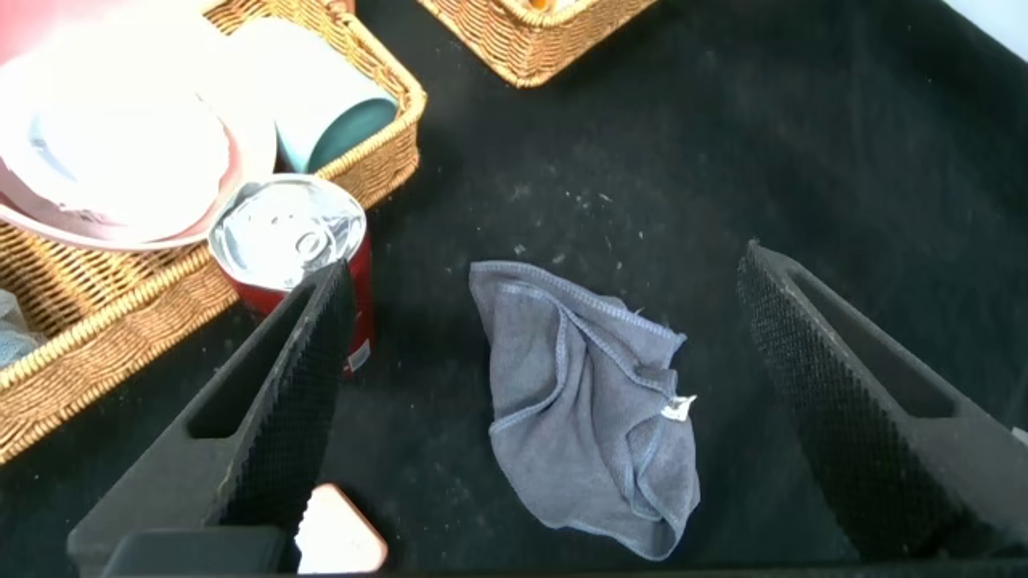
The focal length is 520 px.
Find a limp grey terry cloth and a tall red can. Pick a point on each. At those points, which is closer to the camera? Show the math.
Limp grey terry cloth: pixel (590, 431), depth ≈ 30.7 cm
Tall red can: pixel (291, 225), depth ≈ 20.1 cm
Comparison: 20.1 < 30.7
Closer to the camera: tall red can
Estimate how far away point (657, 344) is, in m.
0.338
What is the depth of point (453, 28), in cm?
44.4
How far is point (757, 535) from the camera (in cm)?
33.8
